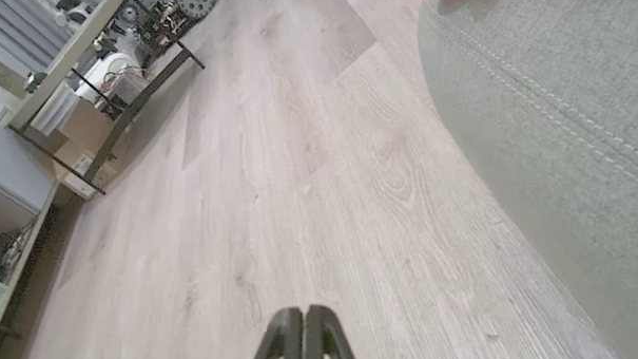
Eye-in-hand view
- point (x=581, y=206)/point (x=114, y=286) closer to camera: point (x=581, y=206)
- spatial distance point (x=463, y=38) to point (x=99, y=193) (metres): 2.3
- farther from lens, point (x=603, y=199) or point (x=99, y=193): point (x=99, y=193)
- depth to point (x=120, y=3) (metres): 2.2
